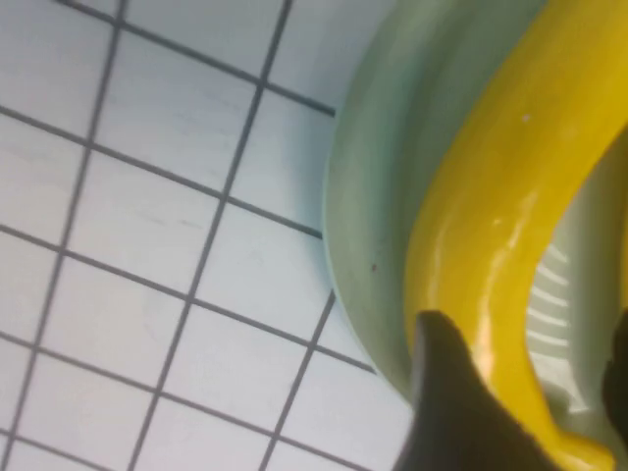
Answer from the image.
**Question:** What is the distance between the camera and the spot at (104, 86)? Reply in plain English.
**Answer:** Along the camera's viewing axis, the spot at (104, 86) is 0.211m out.

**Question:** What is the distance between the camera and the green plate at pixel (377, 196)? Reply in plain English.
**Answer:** Along the camera's viewing axis, the green plate at pixel (377, 196) is 0.210m out.

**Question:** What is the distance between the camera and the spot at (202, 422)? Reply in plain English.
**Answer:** Along the camera's viewing axis, the spot at (202, 422) is 0.242m out.

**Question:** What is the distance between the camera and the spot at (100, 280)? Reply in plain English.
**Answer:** Along the camera's viewing axis, the spot at (100, 280) is 0.230m out.

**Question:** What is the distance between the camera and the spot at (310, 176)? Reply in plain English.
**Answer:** Along the camera's viewing axis, the spot at (310, 176) is 0.215m out.

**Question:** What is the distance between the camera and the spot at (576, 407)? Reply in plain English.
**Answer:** Along the camera's viewing axis, the spot at (576, 407) is 0.223m out.

